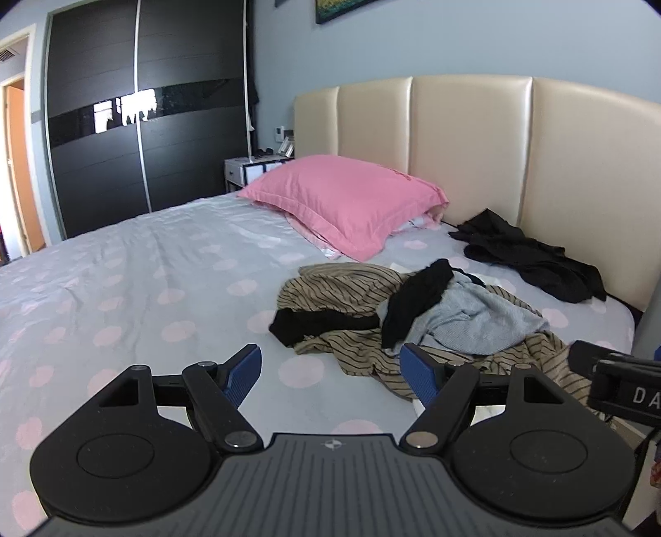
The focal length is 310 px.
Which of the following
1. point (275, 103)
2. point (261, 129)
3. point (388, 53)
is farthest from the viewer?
point (261, 129)

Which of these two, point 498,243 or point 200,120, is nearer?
point 498,243

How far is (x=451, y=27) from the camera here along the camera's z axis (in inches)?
31.33

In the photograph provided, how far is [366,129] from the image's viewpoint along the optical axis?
1.221m

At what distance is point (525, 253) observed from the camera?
27.15 inches

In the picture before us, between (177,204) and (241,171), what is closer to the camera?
(241,171)

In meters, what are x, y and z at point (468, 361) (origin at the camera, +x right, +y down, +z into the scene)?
(0.182, 0.116, 0.379)

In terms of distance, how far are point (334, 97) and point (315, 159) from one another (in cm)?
46.7

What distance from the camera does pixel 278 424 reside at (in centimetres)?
36.3

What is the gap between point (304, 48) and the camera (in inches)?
60.10

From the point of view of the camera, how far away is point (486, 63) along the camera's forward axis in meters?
0.762

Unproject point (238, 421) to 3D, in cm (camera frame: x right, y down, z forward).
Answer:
(-2.3, 3.5, 6.5)

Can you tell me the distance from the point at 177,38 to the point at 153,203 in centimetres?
136.7

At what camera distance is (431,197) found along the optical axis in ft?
3.219

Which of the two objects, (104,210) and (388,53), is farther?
(104,210)

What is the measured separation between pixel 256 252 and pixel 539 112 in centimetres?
90.6

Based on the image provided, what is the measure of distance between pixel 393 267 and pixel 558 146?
1.882 ft

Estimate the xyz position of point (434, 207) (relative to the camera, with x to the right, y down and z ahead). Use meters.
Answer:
(0.352, -0.240, 1.021)

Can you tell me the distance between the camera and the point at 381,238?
871 mm

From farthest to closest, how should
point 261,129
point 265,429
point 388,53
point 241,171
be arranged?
point 261,129 > point 241,171 > point 388,53 > point 265,429

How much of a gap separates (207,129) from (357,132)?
1509 mm

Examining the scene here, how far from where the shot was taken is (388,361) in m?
0.427

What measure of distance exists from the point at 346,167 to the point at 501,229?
568 mm
